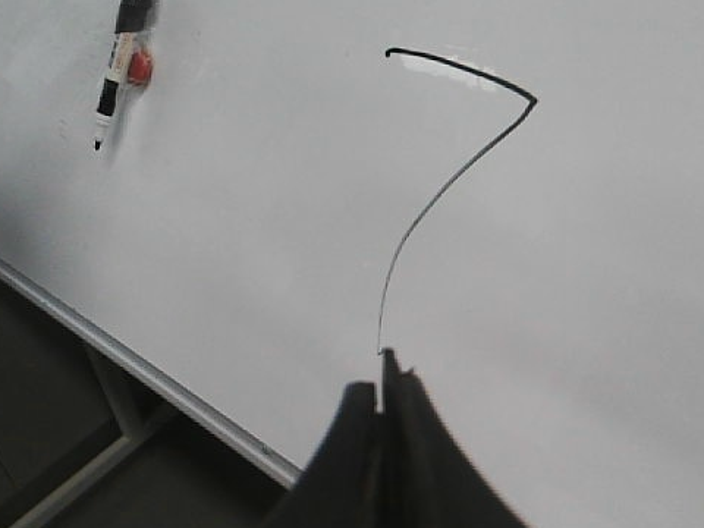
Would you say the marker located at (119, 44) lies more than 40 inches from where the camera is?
nope

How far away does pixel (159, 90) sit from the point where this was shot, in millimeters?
about 581 millimeters

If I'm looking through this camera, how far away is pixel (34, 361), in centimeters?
about 111.7 centimeters

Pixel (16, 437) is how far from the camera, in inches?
about 45.7 inches

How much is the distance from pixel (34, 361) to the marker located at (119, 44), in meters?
about 0.701 meters

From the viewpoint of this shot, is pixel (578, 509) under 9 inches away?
nope

